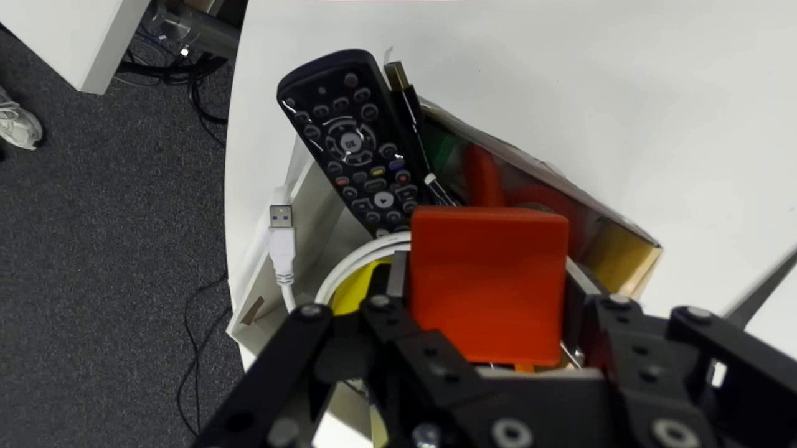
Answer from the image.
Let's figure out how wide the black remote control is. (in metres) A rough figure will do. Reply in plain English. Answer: Best guess: 0.05 m.
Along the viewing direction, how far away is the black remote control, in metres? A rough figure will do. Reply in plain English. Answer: Roughly 0.19 m.
